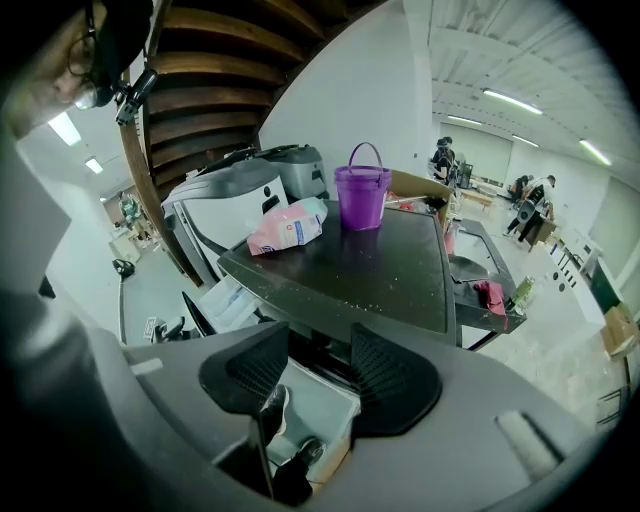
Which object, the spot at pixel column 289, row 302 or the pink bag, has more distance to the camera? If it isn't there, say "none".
pink bag

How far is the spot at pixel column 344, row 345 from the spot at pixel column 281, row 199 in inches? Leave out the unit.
31.7

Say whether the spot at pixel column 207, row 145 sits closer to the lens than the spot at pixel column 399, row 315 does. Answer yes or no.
No

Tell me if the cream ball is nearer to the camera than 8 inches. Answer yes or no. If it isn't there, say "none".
none

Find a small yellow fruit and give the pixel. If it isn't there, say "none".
none

